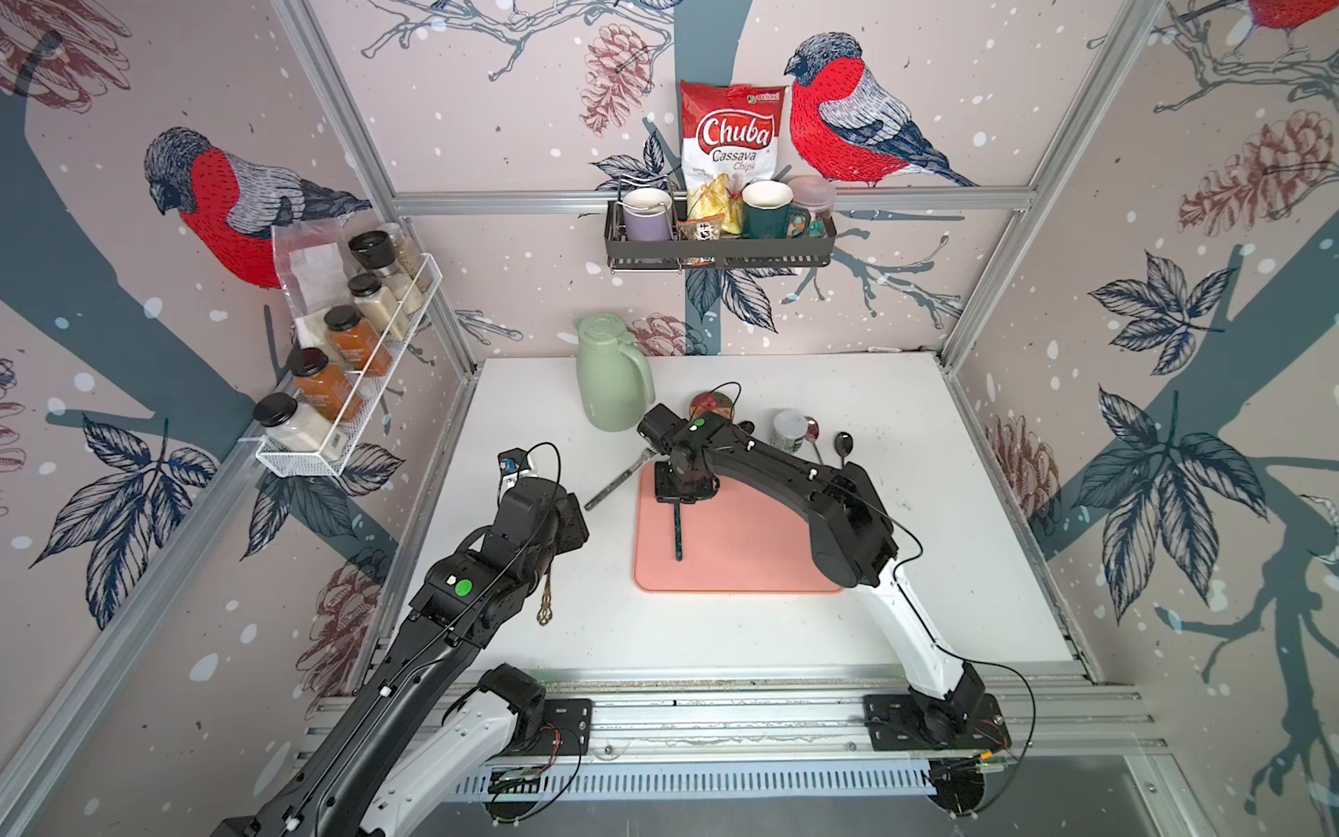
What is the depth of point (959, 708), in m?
0.639
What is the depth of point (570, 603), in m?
0.869
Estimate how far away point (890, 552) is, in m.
0.624
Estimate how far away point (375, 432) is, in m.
0.947
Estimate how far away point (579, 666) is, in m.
0.809
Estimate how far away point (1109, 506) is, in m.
0.824
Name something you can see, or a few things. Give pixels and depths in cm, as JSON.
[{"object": "clear acrylic spice rack", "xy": [321, 448], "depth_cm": 63.2}, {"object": "Chuba cassava chips bag", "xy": [733, 134], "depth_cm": 80.6}, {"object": "small snack packet", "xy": [710, 227], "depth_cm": 85.9}, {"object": "black lid spice jar", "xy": [374, 249], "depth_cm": 79.8}, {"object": "white powder spice jar", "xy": [286, 423], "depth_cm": 60.5}, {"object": "dark green mug", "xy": [769, 208], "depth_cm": 80.9}]
